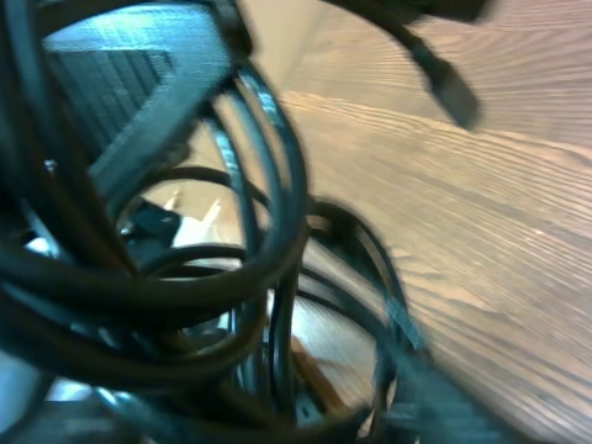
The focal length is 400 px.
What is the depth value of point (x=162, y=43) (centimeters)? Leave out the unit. 9.3
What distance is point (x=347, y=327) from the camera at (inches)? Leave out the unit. 19.6
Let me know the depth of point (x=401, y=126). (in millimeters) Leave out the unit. 563
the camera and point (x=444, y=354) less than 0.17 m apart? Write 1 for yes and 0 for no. 0
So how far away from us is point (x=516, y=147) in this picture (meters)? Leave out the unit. 0.410
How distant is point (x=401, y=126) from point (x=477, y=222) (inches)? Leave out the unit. 8.1
